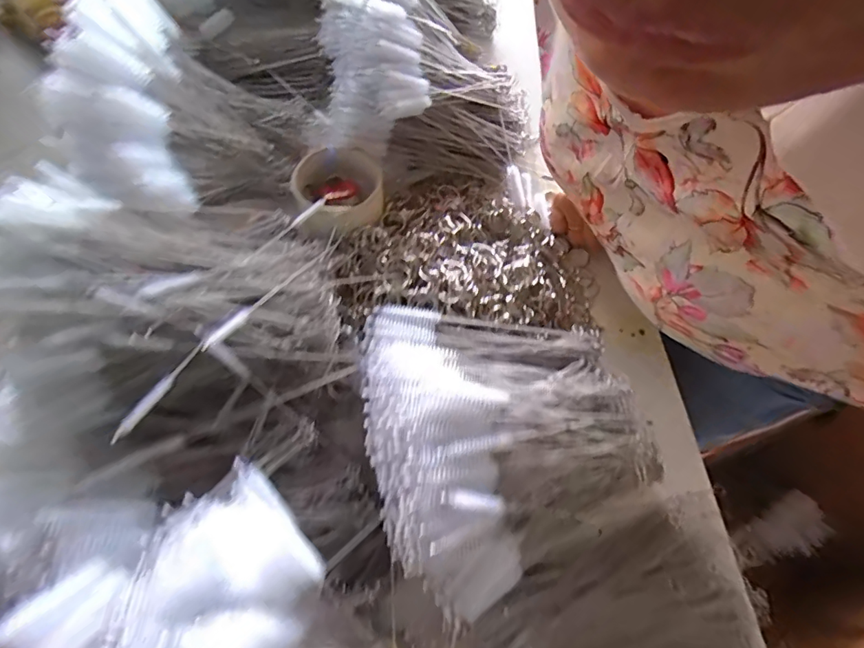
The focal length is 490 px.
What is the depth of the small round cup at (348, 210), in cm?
47.7
